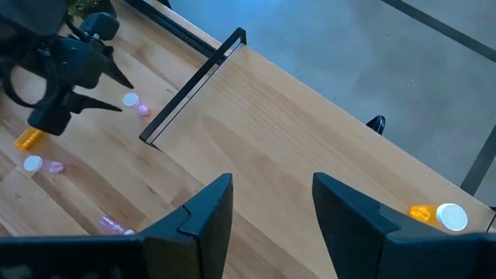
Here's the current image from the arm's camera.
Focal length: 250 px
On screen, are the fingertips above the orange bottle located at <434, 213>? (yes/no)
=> yes
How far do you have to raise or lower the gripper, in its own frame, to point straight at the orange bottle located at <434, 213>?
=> 4.5 in down
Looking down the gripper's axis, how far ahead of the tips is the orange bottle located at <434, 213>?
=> 5.1 in
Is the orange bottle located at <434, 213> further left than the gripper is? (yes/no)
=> no
